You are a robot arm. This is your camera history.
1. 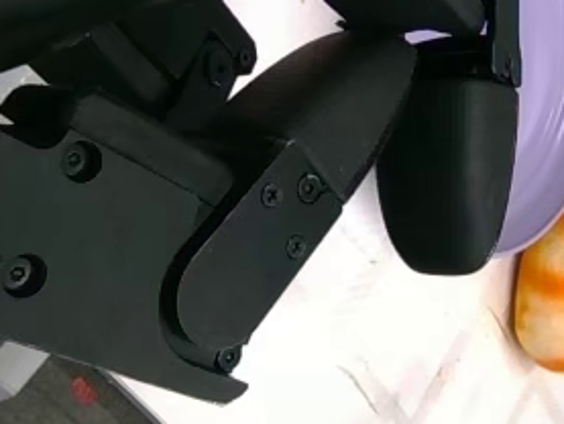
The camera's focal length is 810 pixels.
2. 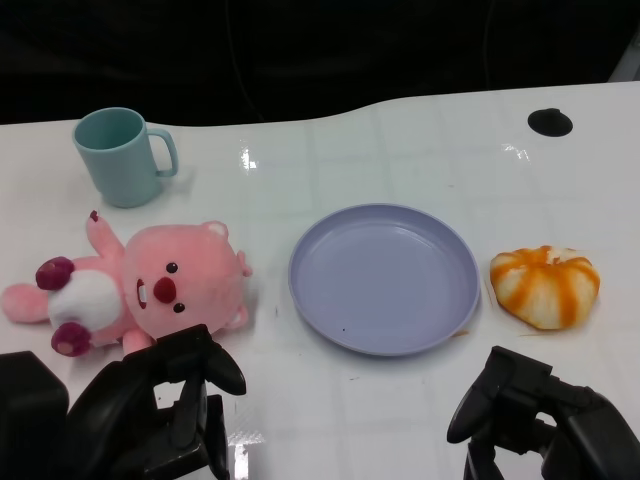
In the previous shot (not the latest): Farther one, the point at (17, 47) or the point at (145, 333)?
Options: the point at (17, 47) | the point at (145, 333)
the point at (145, 333)
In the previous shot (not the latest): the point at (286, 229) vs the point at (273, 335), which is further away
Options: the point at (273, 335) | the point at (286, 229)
the point at (273, 335)
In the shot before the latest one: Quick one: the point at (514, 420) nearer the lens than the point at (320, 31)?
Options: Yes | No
No
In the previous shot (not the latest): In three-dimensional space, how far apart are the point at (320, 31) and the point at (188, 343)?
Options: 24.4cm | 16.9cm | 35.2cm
24.4cm
